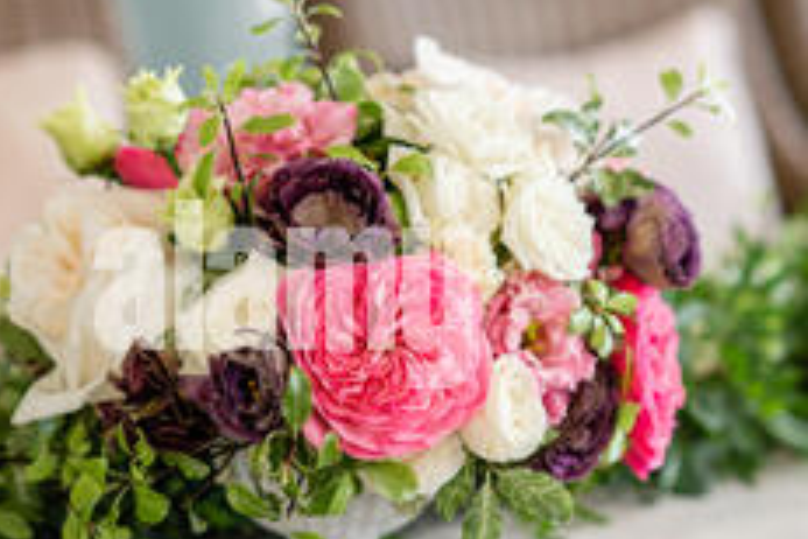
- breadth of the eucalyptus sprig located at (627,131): 5.4 centimeters.
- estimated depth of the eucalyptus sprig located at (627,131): 134.8 centimeters.
